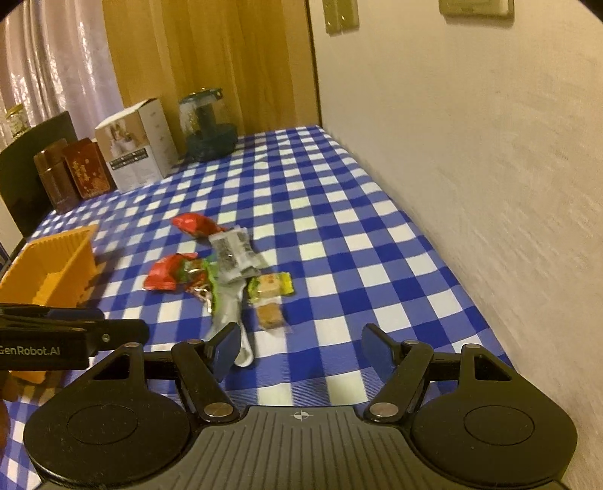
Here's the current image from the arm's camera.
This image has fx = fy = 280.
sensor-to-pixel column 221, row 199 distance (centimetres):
45.1
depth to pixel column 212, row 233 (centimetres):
36.2
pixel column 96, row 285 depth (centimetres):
33.1
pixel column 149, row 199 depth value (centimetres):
50.8
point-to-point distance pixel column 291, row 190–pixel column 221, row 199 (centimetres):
11.8
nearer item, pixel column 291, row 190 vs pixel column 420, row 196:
pixel column 420, row 196
